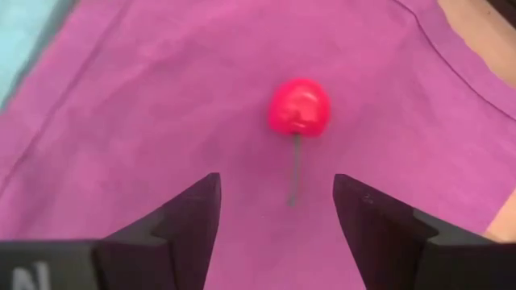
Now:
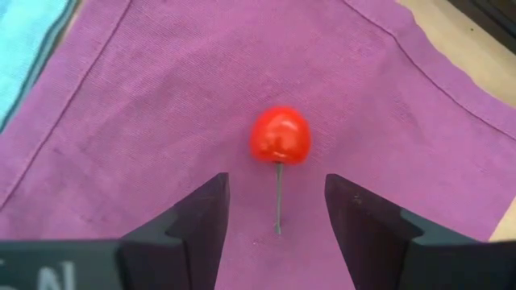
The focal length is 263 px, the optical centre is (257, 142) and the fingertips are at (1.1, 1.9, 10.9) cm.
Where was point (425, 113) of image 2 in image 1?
[438, 94]
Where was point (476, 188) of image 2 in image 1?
[482, 172]
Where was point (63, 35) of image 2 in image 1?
out of view
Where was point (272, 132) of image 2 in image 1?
[292, 103]
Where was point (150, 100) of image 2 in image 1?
[168, 65]
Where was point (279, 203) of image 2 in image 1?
[293, 174]
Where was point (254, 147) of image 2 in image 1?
[273, 116]
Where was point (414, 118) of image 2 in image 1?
[427, 99]
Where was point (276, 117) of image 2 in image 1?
[296, 88]
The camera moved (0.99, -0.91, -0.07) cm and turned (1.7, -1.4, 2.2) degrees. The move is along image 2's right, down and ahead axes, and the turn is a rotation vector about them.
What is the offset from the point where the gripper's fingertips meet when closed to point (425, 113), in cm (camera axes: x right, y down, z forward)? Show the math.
In image 1: (438, 94)
Lens distortion: small
Without the rotation = (438, 94) rotated by (-1.7, 1.4, -2.2) degrees = (445, 94)
Parallax in x = 445 - 425 = 20 px
Pixels from centre = 445 - 257 = 188 px
Depth = (focal length * move right - pixels from centre * move ahead) / parallax = (263 * 0.99 - 188 * (-0.07)) / 20 = (260.37 - (-13.16)) / 20 = 273.53 / 20 = 13.7 cm
Right of the camera = (x - centre x) * depth / focal length = (425 - 257) * 13.7 / 263 = 8.8 cm
Down from the camera = (y - centre y) * depth / focal length = (113 - 142) * 13.7 / 263 = -1.5 cm
Offset = (right, down, depth) - fingertips = (8.8, -1.5, 13.7) - (1.1, 1.9, 10.9) = (7.7, -3.4, 2.8) cm
If I closed now, would that point be between the fingertips? no
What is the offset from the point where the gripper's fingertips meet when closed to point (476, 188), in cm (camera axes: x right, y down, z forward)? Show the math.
In image 1: (482, 172)
Lens distortion: small
Without the rotation = (482, 172) rotated by (-1.7, 1.4, -2.2) degrees = (495, 172)
Parallax in x = 495 - 476 = 19 px
Pixels from centre = 495 - 257 = 238 px
Depth = (focal length * move right - pixels from centre * move ahead) / parallax = (263 * 0.99 - 238 * (-0.07)) / 19 = (260.37 - (-16.66)) / 19 = 277.03 / 19 = 14.6 cm
Right of the camera = (x - centre x) * depth / focal length = (476 - 257) * 14.6 / 263 = 12.2 cm
Down from the camera = (y - centre y) * depth / focal length = (188 - 142) * 14.6 / 263 = 2.6 cm
Offset = (right, down, depth) - fingertips = (12.2, 2.6, 14.6) - (1.1, 1.9, 10.9) = (11.1, 0.7, 3.7) cm
If I closed now, would that point be between the fingertips? no
